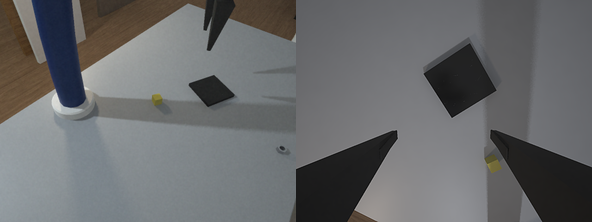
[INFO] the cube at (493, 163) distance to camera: 25 cm
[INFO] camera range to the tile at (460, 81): 24 cm
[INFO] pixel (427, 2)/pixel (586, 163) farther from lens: pixel (586, 163)
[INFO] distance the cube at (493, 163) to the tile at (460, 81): 14 cm
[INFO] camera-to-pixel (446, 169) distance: 27 cm
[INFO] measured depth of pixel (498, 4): 22 cm
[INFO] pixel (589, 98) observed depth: 25 cm
